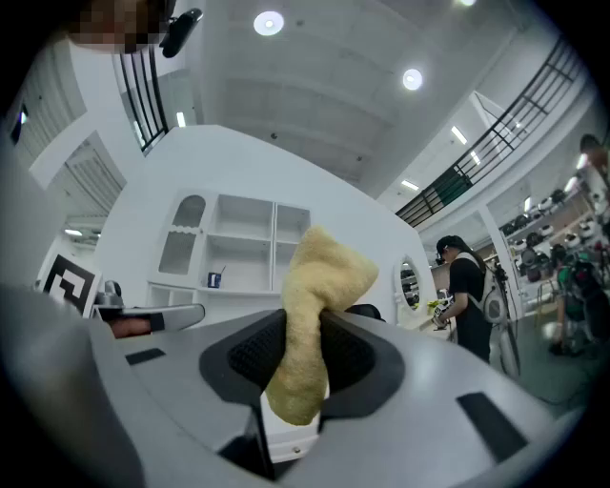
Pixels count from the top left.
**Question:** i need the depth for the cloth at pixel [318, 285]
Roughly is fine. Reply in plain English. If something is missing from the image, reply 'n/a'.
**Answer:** The camera's distance to the cloth at pixel [318, 285] comes out to 4 inches.

